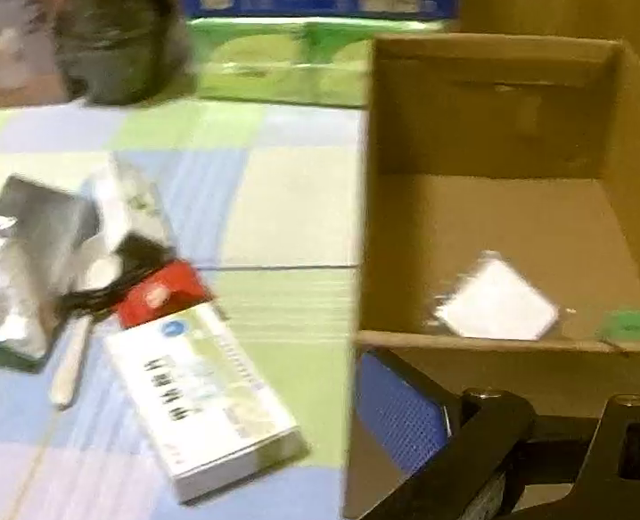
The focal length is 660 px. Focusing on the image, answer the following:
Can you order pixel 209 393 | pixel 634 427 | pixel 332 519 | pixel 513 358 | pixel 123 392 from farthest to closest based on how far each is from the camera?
pixel 123 392 > pixel 209 393 > pixel 332 519 > pixel 513 358 > pixel 634 427

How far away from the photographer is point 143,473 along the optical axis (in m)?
0.34

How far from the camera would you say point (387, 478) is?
0.29 metres

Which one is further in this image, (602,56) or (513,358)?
(602,56)

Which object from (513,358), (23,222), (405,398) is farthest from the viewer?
(23,222)

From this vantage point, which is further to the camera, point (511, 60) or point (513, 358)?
point (511, 60)

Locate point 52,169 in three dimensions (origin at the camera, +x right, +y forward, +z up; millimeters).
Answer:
(-249, 585, 83)

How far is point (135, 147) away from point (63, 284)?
0.702 feet

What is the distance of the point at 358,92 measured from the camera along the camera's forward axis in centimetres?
64.4

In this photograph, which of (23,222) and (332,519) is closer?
(332,519)

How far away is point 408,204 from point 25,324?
0.30 metres

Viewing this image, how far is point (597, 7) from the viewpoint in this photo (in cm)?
79.0

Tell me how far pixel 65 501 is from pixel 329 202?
1.029 ft

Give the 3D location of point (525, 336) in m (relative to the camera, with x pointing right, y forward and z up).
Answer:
(0.119, 0.369, -0.045)

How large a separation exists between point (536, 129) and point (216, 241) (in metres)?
0.27

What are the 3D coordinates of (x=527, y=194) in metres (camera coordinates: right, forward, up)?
(0.172, 0.532, 0.050)

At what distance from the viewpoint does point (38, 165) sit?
0.59m

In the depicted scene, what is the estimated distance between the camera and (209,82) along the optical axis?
66.7 cm

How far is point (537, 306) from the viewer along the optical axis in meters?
0.38

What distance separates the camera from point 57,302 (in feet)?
1.40

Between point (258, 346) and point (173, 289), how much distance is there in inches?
2.59

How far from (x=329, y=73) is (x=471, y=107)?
178 millimetres

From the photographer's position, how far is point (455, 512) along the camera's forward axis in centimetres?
7.0
